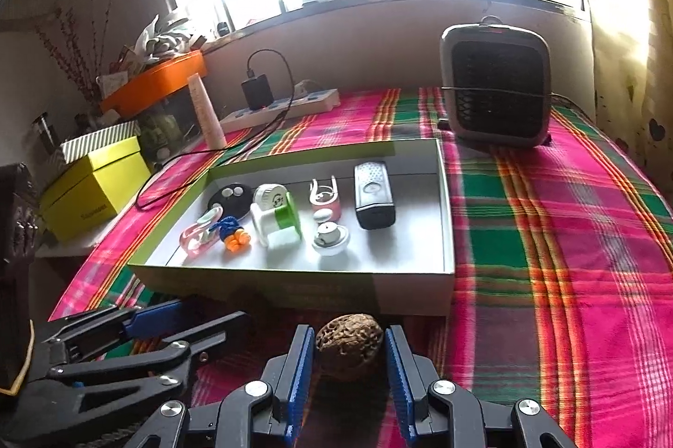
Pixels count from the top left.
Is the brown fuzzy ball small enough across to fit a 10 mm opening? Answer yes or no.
No
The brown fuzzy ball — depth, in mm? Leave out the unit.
110
